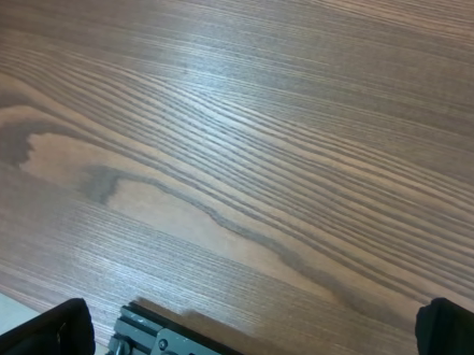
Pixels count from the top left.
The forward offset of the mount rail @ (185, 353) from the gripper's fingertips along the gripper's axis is 16 centimetres.
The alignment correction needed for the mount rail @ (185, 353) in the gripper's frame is 7 centimetres to the left and 21 centimetres down.
